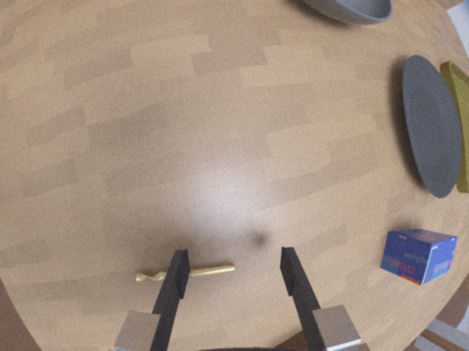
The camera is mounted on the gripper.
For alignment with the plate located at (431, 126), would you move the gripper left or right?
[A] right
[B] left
[A]
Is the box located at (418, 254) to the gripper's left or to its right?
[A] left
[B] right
[B]
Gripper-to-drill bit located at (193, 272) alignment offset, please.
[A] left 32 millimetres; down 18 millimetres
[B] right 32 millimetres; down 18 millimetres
[A]
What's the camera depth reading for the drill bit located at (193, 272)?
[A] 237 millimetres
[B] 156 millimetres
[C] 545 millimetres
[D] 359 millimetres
[B]
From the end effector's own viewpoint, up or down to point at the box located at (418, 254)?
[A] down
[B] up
[A]
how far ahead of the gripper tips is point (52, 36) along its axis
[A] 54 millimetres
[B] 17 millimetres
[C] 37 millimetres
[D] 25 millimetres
[C]
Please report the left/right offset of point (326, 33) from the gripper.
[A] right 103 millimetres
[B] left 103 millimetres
[A]
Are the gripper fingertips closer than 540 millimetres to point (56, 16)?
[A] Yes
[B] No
[A]
